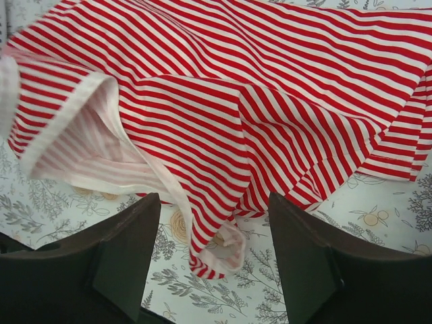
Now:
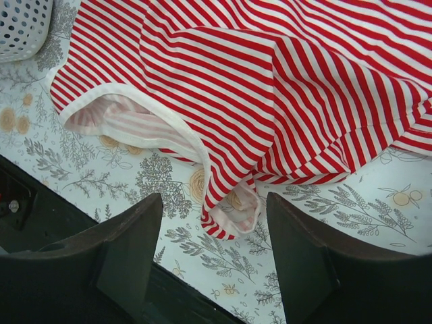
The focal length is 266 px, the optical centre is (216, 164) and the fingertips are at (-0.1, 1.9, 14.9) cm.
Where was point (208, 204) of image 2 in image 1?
[194, 248]
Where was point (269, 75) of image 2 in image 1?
[238, 121]
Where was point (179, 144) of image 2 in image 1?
[156, 189]
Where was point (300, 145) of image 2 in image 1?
[273, 181]
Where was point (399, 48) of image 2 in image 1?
[351, 86]
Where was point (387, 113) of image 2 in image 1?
[348, 145]
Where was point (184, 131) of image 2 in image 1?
[162, 174]
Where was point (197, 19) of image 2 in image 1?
[161, 66]
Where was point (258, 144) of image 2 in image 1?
[236, 186]
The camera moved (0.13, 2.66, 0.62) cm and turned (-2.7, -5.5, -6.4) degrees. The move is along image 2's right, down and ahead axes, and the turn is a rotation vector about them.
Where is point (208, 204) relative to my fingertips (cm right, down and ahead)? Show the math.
Match in image 1: (194, 248)
Lens distortion: small
Without the rotation = (194, 248) rotated by (2.7, 5.5, 6.4) degrees = (211, 233)
Disparity in y = 233 - 204 = 29 px
Pixels from centre = 233 - 164 = 69 px
Depth = (focal length · move down - pixels from centre · move ahead) / disparity = (266 · 2.66 - 69 · 0.62) / 29 = (707.56 - 42.78) / 29 = 664.78 / 29 = 22.9 cm
Right of the camera = (x - centre x) · depth / focal length = (208 - 216) · 22.9 / 266 = -0.7 cm
Down from the camera = (y - centre y) · depth / focal length = (204 - 164) · 22.9 / 266 = 3.4 cm
From the fingertips = (right, down, depth) - fingertips = (-0.7, 3.4, 22.9) - (-0.1, 1.9, 14.9) = (-0.6, 1.5, 8.0) cm
Between the fingers? no
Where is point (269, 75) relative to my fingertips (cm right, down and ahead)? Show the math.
Match in image 1: (238, 121)
Lens distortion: small
Without the rotation = (238, 121) rotated by (2.7, 5.5, 6.4) degrees = (270, 112)
Disparity in y = 112 - 75 = 37 px
Pixels from centre = 112 - 164 = -52 px
Depth = (focal length · move down - pixels from centre · move ahead) / disparity = (266 · 2.66 - (-52) · 0.62) / 37 = (707.56 - (-32.24)) / 37 = 739.8 / 37 = 20.0 cm
Right of the camera = (x - centre x) · depth / focal length = (269 - 216) · 20.0 / 266 = 4.0 cm
Down from the camera = (y - centre y) · depth / focal length = (75 - 164) · 20.0 / 266 = -6.7 cm
From the fingertips = (right, down, depth) - fingertips = (4.0, -6.7, 20.0) - (-0.1, 1.9, 14.9) = (4.1, -8.6, 5.1) cm
Between the fingers? no
